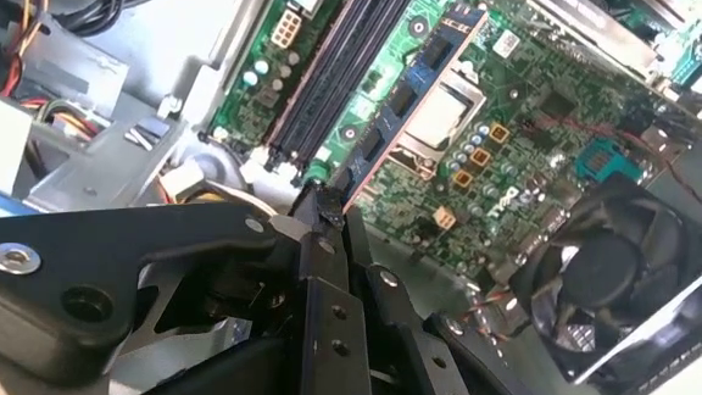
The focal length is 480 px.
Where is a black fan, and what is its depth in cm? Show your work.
Location: (623, 281)
Endpoints: (537, 331), (670, 209)
Apparent size = sqrt((670 - 537)**2 + (331 - 209)**2) = 180 px
True size ~ 9.1 cm
Distance from the camera = focal length * true size / apparent size = 480 * 9.1 / 180 = 24.3 cm
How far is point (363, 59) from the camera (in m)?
0.288
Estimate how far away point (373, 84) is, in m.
0.301
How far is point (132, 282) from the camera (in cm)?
7.7
